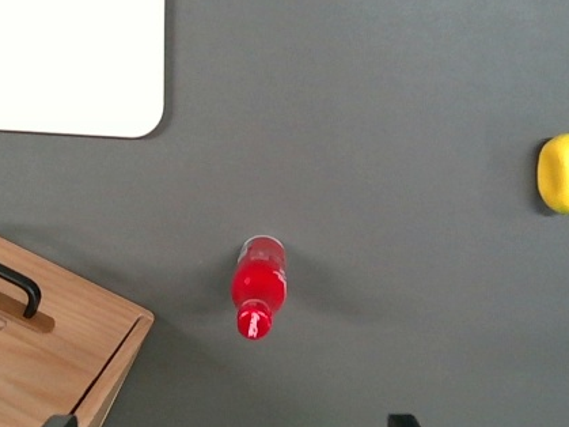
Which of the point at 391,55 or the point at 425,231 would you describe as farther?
the point at 425,231

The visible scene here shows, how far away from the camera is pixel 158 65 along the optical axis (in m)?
0.547

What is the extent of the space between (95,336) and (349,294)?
283mm

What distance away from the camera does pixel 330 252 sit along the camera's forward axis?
0.595 m

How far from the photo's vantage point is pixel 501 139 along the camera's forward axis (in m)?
0.574

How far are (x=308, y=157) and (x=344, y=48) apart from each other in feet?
0.381

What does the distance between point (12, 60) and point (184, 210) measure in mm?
236

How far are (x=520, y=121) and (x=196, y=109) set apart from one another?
1.130ft

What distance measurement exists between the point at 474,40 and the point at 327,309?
327mm

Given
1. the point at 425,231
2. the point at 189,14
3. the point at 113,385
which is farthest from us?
the point at 425,231

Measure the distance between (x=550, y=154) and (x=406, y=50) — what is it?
182 millimetres

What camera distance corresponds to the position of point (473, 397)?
0.637 meters

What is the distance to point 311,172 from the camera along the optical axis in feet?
1.888

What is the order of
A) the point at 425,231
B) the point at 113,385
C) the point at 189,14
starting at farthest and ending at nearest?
1. the point at 425,231
2. the point at 189,14
3. the point at 113,385

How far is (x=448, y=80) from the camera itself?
560mm

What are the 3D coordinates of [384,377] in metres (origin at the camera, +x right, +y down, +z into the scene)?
(0.121, 0.199, 0.629)

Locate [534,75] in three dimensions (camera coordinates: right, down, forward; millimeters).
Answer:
(259, -143, 562)

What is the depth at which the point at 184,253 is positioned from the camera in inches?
23.26

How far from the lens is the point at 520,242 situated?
59.8 centimetres

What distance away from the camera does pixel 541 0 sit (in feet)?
1.796

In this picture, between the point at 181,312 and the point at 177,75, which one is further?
the point at 181,312

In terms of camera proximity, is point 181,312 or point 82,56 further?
point 181,312

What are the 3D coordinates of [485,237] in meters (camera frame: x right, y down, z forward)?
(0.225, 0.027, 0.595)
